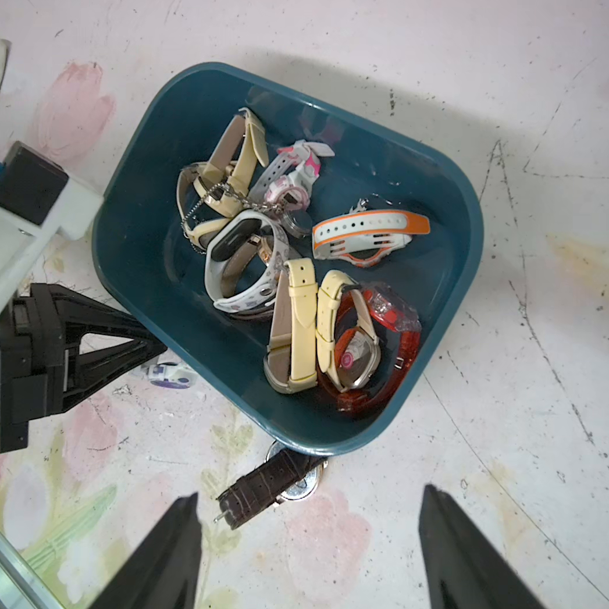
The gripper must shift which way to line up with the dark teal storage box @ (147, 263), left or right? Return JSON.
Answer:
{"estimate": "left"}
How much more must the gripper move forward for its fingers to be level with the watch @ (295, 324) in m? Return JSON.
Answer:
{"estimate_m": 0.133}
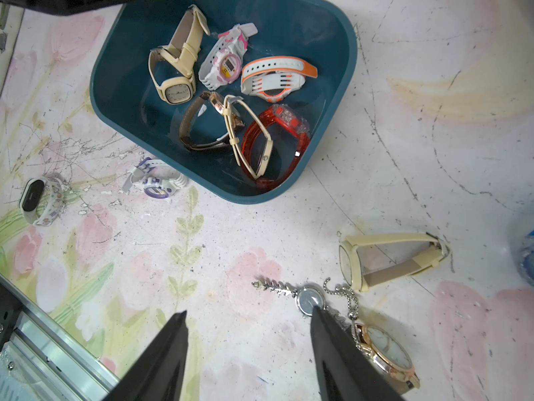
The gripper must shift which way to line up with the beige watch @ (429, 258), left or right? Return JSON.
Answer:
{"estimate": "right"}
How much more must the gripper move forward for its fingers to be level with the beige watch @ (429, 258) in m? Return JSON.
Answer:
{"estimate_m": 0.078}
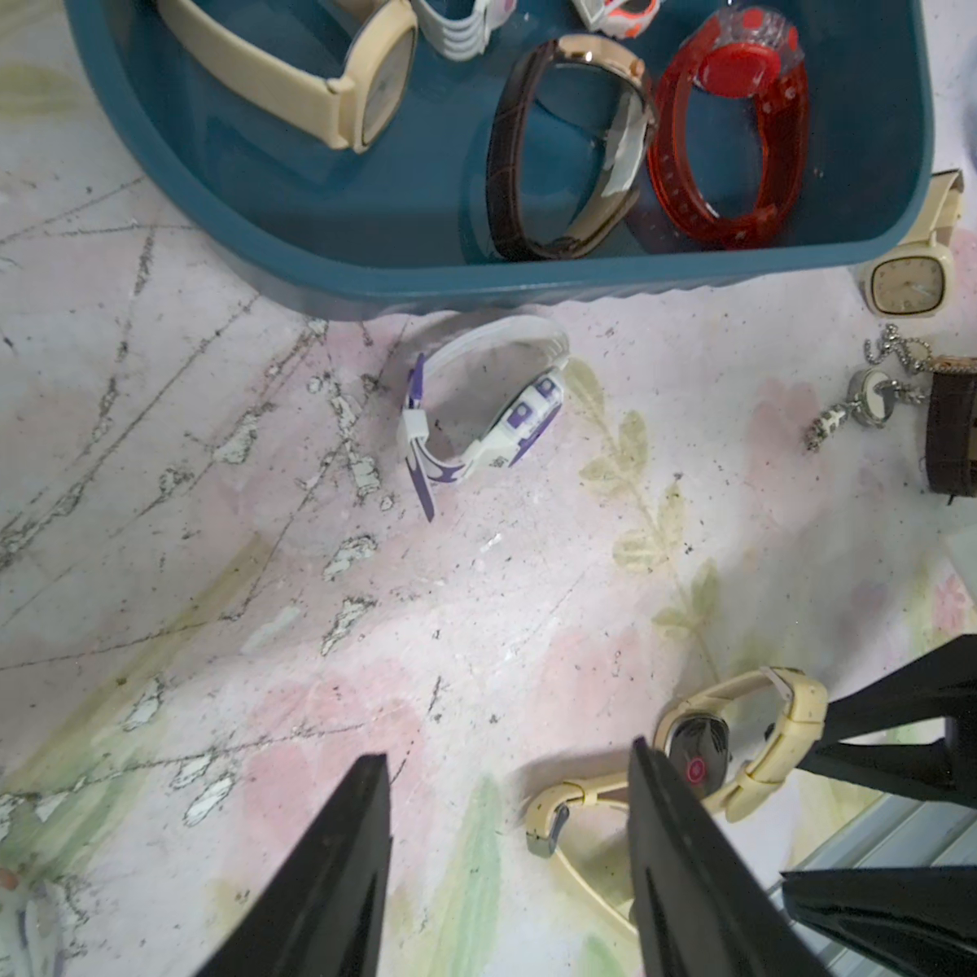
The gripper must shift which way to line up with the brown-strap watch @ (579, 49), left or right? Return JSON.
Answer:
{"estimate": "right"}
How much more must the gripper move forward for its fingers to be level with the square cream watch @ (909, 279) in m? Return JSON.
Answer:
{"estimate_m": 0.204}
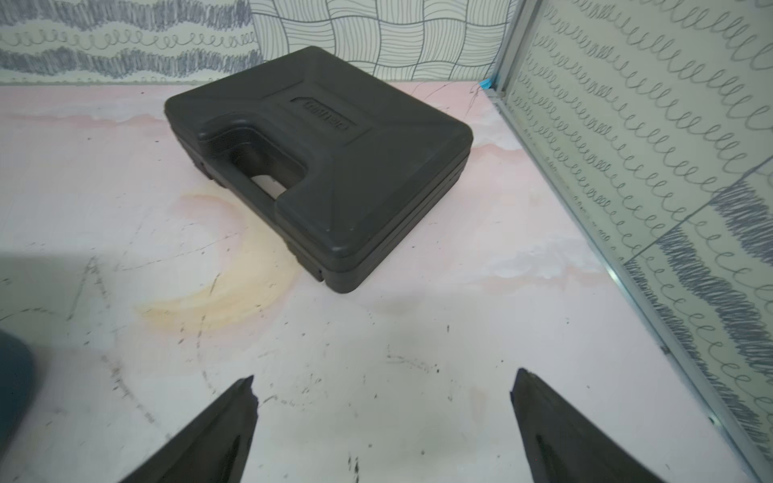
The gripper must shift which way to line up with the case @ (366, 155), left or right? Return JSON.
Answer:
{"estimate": "left"}
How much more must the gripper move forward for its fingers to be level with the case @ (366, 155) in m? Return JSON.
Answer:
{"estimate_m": 0.158}
